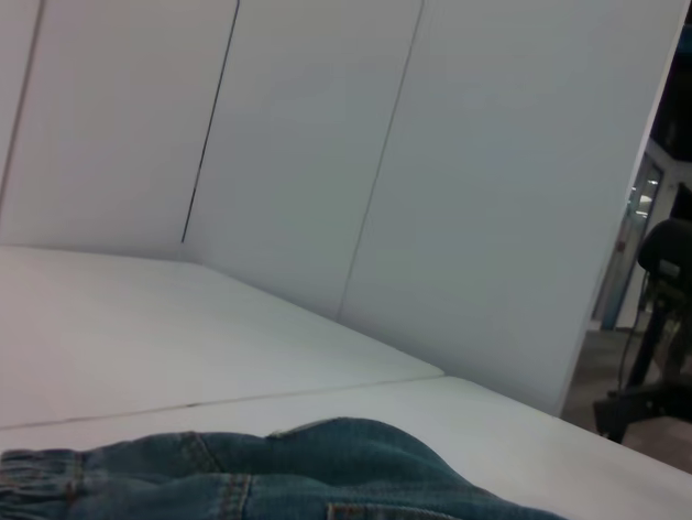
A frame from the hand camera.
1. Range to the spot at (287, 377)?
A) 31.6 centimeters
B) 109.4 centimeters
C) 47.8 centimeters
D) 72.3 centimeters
D
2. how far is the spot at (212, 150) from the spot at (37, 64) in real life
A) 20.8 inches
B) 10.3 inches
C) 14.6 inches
C
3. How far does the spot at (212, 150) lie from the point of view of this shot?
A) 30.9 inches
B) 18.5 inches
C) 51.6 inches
C
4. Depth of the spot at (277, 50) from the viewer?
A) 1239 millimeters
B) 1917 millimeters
A
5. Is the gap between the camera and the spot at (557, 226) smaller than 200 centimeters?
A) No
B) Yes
B
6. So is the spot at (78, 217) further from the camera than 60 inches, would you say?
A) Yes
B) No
B
